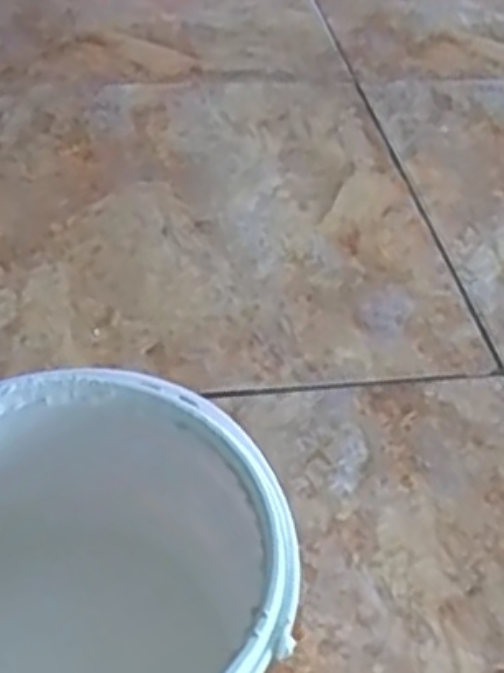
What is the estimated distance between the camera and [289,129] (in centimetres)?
94.2

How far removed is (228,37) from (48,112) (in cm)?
23.6

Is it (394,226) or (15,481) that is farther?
(394,226)

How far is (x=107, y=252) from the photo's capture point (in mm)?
789

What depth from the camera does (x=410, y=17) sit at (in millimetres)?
1118

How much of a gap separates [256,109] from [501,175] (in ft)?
0.79

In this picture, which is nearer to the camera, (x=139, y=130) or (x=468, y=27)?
(x=139, y=130)

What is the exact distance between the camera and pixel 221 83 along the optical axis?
3.242ft

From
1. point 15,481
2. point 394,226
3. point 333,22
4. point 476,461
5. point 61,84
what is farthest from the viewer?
point 333,22

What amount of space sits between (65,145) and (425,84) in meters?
0.39

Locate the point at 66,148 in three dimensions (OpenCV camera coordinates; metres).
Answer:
(-0.167, -0.169, 0.882)

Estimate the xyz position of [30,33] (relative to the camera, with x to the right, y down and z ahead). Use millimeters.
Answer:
(-229, -313, 1007)

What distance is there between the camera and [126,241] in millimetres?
801

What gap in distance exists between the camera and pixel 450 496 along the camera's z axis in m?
0.67

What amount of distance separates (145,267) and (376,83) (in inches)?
14.75

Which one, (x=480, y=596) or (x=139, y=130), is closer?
(x=480, y=596)

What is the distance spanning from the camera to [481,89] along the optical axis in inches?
40.99

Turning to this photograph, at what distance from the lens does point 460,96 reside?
3.361ft

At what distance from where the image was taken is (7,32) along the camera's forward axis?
0.99 metres

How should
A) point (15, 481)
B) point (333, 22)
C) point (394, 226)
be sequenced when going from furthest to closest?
point (333, 22)
point (394, 226)
point (15, 481)

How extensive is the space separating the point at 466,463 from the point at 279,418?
0.434 feet

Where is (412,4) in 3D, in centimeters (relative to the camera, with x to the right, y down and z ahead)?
(18.2, -37.8, 113.5)

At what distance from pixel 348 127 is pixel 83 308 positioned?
0.36 m
